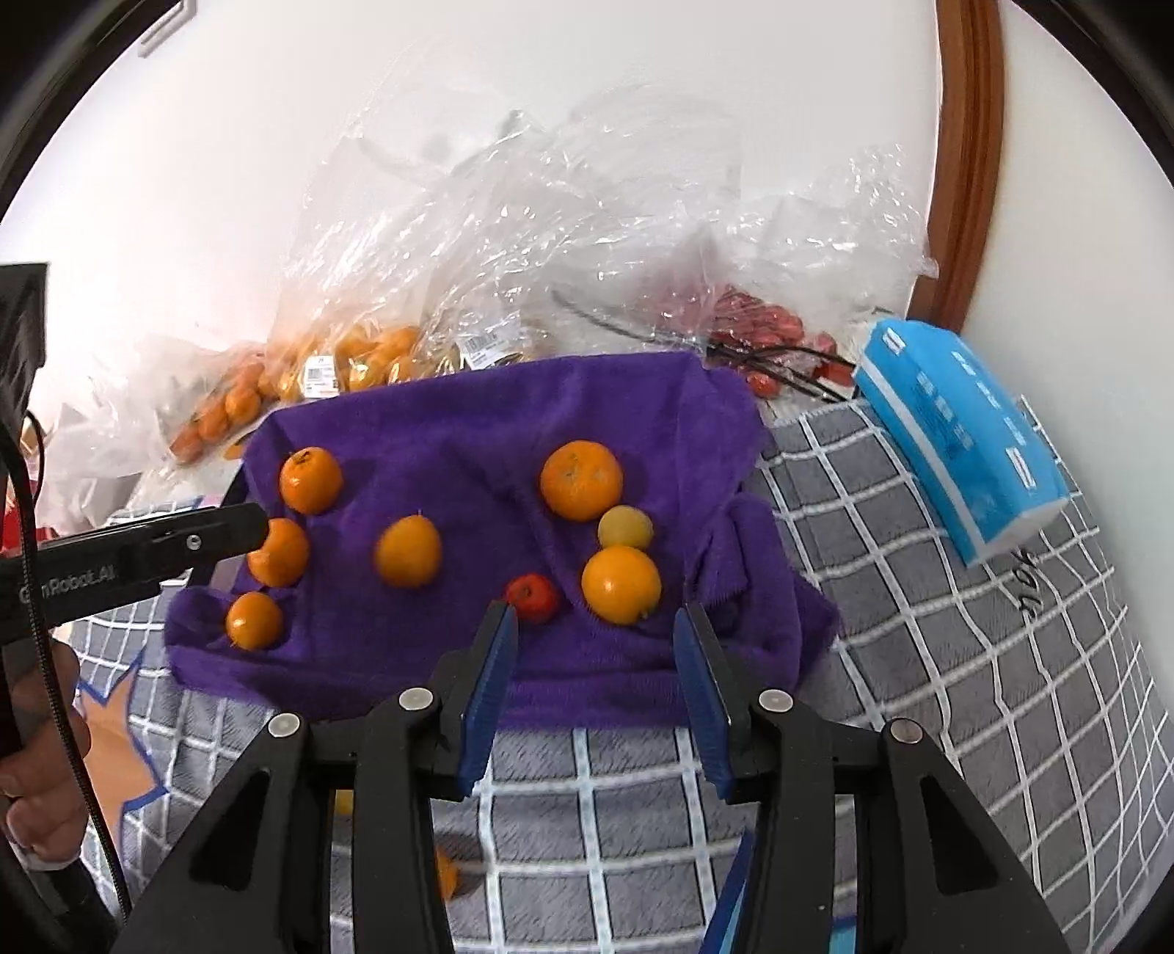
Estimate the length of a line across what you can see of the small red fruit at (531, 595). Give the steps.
Actual span ≈ 2.3 cm
Opposite edges: (517, 577), (549, 619)
Span in the image = √((549 - 517)² + (619 - 577)²) = 53 px
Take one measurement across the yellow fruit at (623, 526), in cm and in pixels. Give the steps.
Actual span ≈ 2.6 cm
Opposite edges: (599, 525), (653, 529)
Span in the image = √((653 - 599)² + (529 - 525)²) = 54 px
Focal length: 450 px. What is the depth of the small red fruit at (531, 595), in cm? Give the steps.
Depth = focal length × actual span / span in the image = 450 × 2.3 / 53 = 19.5 cm
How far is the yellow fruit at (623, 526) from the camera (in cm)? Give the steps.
Depth = focal length × actual span / span in the image = 450 × 2.6 / 54 = 21.7 cm
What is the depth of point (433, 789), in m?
0.06
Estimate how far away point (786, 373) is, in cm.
28.6
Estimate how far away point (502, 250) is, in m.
0.27
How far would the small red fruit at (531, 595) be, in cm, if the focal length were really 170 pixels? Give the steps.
Depth = focal length × actual span / span in the image = 170 × 2.3 / 53 = 7.4 cm
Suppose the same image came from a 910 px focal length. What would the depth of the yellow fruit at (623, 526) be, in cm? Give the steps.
Depth = focal length × actual span / span in the image = 910 × 2.6 / 54 = 43.8 cm
